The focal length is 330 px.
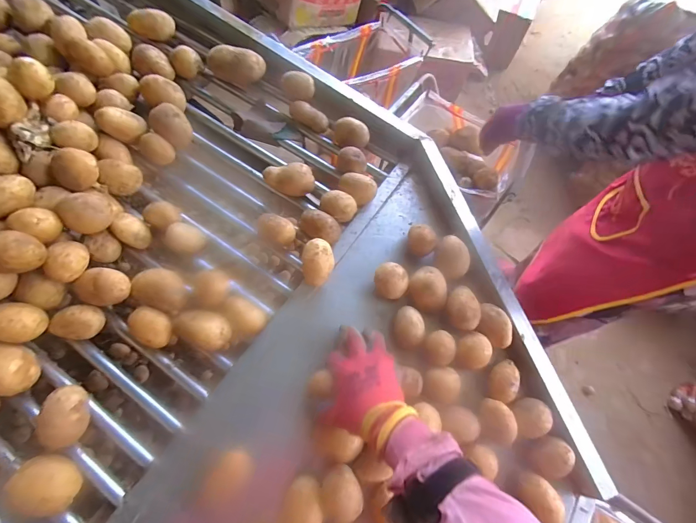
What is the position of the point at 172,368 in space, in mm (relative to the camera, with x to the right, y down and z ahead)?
(-244, 149, 465)

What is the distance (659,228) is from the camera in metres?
0.607

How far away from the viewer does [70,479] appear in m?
0.387

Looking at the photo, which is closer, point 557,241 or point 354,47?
point 557,241

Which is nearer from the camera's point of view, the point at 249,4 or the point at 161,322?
the point at 161,322

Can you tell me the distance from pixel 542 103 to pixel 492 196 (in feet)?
0.657

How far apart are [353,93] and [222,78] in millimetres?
258

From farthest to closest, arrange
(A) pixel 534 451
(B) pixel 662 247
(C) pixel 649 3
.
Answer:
(C) pixel 649 3 > (B) pixel 662 247 > (A) pixel 534 451

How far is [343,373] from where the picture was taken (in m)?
0.408

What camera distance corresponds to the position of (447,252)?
0.538 meters

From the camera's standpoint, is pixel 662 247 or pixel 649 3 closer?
pixel 662 247

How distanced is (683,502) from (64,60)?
2.227 metres

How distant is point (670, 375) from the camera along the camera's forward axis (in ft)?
4.360

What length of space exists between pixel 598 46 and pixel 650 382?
143.6 cm

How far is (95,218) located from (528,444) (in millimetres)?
676

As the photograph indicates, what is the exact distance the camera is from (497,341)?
49.0 centimetres

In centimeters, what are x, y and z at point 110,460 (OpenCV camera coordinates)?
(-49.6, 41.5, 69.6)

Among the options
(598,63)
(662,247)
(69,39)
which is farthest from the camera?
(598,63)

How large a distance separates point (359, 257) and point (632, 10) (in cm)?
169.4

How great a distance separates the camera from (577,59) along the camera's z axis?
1.568 meters

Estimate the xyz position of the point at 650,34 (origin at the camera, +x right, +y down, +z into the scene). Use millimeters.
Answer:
(1190, -894, 1311)

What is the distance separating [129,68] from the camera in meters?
0.615

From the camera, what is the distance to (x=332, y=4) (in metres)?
1.496
